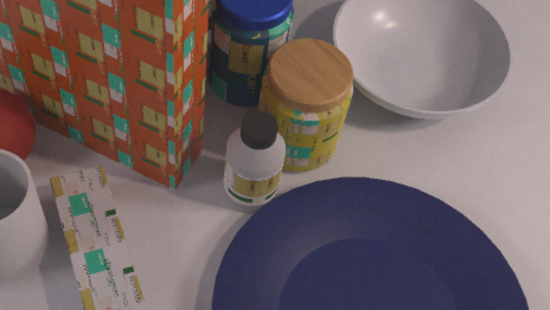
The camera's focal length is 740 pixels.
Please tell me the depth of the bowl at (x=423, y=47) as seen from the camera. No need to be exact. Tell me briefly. I'd estimate 804 millimetres.
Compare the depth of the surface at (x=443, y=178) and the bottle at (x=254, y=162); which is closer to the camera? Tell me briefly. I'd say the bottle at (x=254, y=162).
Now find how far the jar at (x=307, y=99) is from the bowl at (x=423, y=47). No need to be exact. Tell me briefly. Around 238 millimetres, point to point.
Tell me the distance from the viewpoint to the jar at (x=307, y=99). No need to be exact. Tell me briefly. It's roughly 617 millimetres from the lens.
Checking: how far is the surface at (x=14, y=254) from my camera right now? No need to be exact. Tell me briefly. Estimated at 581 millimetres.
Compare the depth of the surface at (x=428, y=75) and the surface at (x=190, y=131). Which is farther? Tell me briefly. Probably the surface at (x=428, y=75).
